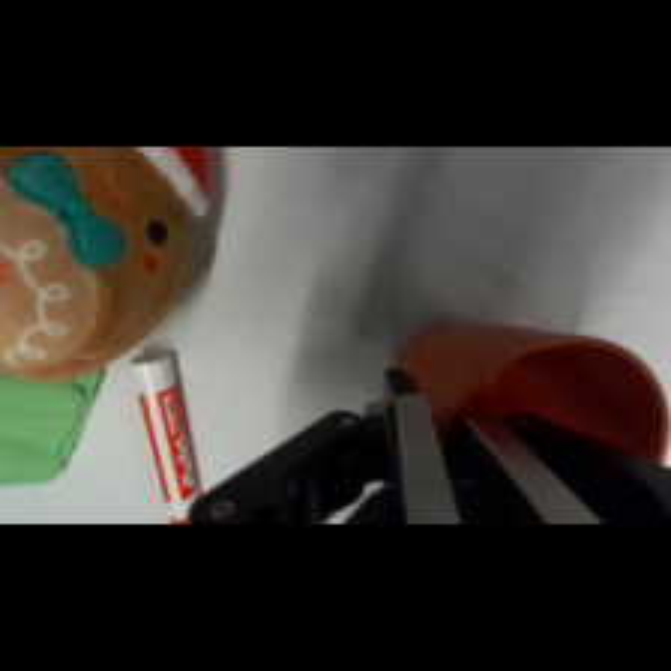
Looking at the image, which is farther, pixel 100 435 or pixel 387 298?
pixel 100 435

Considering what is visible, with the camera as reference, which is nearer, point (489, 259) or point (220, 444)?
point (489, 259)

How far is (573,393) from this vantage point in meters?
0.149

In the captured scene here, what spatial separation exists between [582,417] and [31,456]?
0.259m

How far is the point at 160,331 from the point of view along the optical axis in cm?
18.0

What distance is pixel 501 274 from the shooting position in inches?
6.75

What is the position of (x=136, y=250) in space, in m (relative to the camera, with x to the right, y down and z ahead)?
(-0.065, -0.029, 0.118)

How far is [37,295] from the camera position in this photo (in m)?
0.104

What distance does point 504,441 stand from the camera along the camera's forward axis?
9.2cm

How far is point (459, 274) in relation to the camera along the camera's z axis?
17.2cm

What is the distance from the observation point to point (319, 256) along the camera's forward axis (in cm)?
17.0

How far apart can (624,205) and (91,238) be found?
8.37 inches

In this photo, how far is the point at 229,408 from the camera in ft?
0.628

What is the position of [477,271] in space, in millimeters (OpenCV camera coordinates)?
(67, -33, 171)

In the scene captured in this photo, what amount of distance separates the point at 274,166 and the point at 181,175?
0.048 meters

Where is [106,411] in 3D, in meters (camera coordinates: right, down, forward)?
(-0.123, 0.038, 0.193)

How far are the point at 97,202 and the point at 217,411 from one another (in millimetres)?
116

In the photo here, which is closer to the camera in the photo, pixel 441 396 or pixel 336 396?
pixel 441 396

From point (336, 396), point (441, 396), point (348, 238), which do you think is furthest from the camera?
point (336, 396)

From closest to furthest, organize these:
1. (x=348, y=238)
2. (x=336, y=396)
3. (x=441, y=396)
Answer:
(x=441, y=396)
(x=348, y=238)
(x=336, y=396)

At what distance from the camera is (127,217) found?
0.115 meters

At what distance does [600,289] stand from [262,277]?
0.162m

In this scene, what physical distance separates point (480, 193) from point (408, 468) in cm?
13.4
